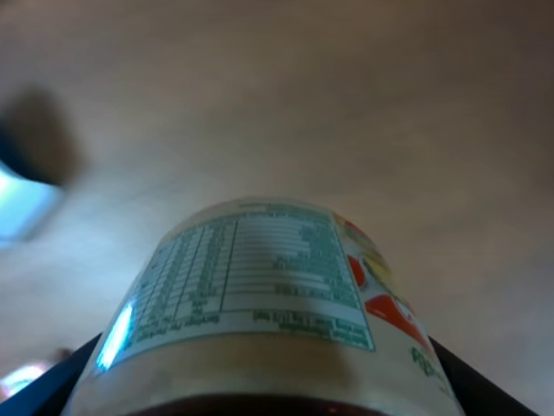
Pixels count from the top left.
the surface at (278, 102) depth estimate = 32.1 centimetres
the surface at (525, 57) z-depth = 28.7 centimetres
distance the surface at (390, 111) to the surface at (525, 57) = 9.9 centimetres
